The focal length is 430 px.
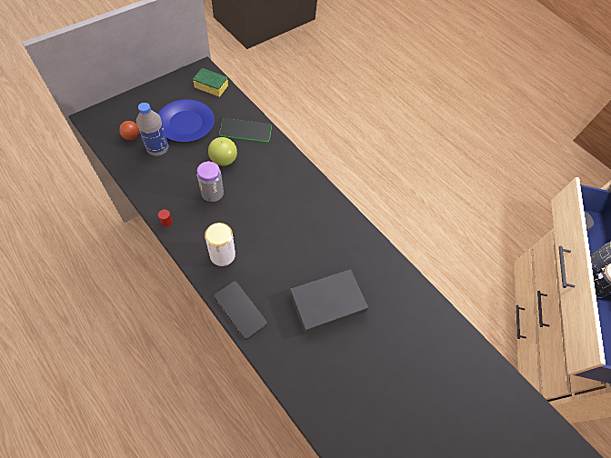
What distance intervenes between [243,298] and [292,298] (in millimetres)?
124

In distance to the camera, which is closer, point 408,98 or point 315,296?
point 315,296

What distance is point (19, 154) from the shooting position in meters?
2.02

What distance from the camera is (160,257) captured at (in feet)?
5.98

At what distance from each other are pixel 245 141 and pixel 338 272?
51.7 cm

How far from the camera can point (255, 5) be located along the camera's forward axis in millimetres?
2320

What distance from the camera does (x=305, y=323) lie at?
3.392ft

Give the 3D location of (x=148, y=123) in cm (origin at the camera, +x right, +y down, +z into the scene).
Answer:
(-43.0, -29.0, 117.9)

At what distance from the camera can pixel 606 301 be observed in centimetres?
133.8

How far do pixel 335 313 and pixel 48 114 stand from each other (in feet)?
6.27

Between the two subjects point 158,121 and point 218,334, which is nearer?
point 158,121

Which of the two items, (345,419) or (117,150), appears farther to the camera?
(117,150)

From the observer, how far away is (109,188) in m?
1.68

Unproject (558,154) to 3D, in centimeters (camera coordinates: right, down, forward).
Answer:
(138.6, -40.5, 231.3)

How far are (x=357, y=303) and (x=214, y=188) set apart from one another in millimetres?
490

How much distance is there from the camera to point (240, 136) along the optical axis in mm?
1339

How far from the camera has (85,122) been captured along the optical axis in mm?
1326
